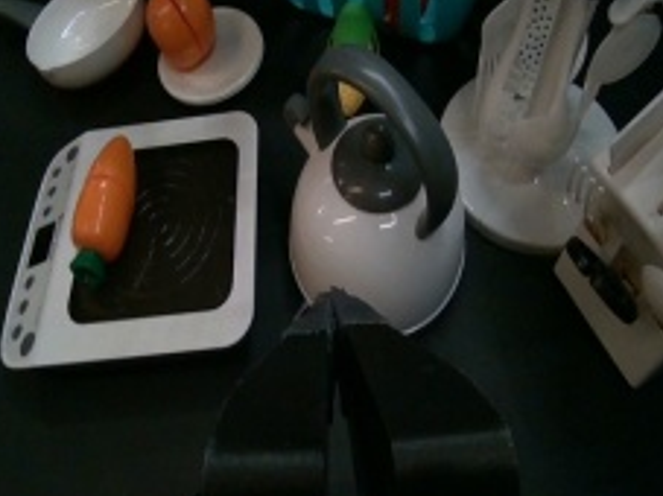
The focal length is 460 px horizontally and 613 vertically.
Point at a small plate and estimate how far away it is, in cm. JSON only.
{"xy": [238, 62], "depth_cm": 41.2}
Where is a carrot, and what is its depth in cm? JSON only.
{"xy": [106, 196], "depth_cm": 30.9}
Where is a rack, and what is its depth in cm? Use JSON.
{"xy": [535, 91], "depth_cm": 28.0}
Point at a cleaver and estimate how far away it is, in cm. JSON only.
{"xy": [652, 126], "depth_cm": 21.2}
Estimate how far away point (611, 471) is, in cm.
24.4
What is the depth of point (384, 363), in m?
0.10
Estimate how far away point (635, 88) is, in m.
0.36
